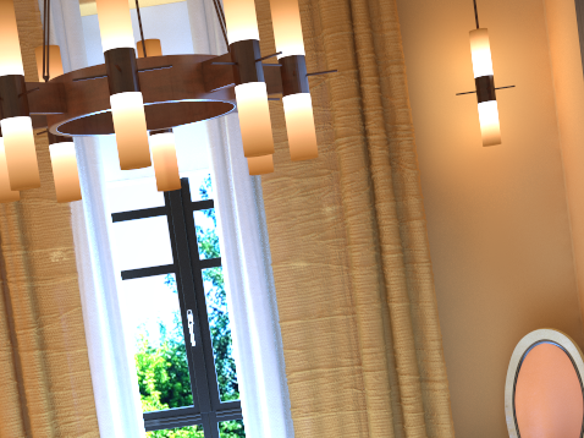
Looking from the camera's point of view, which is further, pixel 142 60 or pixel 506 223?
pixel 506 223

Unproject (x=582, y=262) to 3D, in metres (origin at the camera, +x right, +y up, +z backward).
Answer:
(1.38, -0.21, -5.25)

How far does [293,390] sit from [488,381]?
38.2 inches

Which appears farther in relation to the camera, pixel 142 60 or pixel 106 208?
pixel 106 208

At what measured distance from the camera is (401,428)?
5.19 metres

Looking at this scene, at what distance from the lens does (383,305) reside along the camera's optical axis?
17.1ft

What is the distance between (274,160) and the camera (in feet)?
17.1

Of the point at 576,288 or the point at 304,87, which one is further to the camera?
the point at 576,288

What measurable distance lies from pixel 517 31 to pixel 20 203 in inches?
99.7

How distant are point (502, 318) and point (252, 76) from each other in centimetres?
269

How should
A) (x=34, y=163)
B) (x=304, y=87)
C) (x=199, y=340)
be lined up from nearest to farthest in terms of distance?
(x=34, y=163), (x=304, y=87), (x=199, y=340)

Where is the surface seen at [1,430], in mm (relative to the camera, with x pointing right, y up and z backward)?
(-1391, -1005, -5065)

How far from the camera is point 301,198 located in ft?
17.1

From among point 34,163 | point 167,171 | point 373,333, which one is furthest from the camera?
point 373,333

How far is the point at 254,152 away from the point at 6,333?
2497mm

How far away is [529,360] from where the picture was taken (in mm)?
5197

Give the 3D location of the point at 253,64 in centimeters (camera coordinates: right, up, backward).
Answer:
(-11, 43, -309)

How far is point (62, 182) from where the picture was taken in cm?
374

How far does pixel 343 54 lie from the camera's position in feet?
16.9

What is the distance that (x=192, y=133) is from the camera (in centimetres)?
557

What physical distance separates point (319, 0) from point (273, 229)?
3.54ft

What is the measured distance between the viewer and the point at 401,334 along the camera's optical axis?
16.8 feet

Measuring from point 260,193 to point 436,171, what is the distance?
2.84 ft
